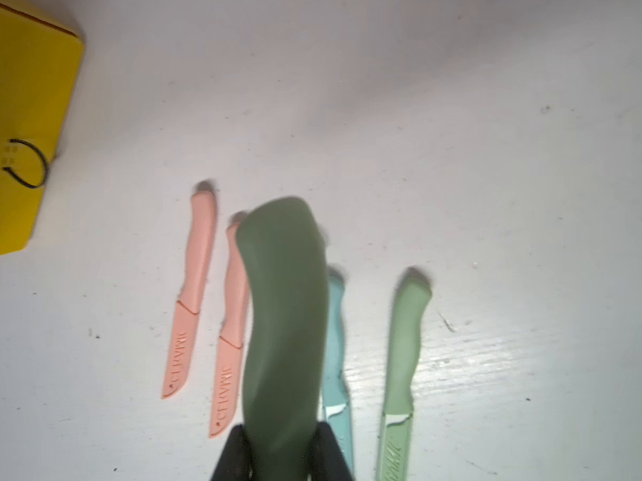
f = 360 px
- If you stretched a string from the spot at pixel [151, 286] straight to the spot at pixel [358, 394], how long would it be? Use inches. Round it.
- about 7 in
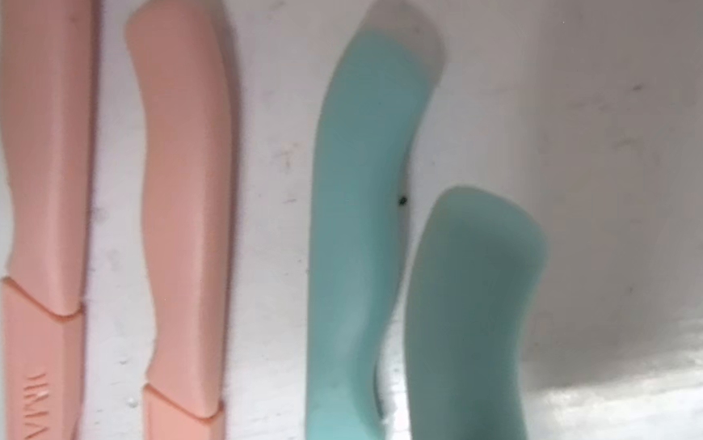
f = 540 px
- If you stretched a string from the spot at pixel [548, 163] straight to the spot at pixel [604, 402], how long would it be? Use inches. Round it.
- about 2 in
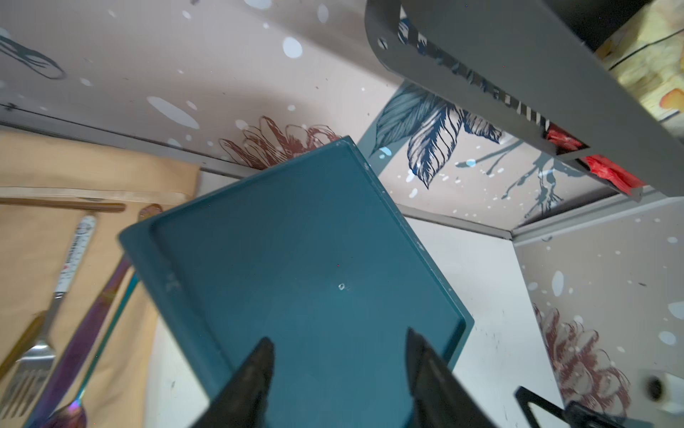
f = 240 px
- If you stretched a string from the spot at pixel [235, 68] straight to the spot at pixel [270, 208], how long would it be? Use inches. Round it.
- about 9 in
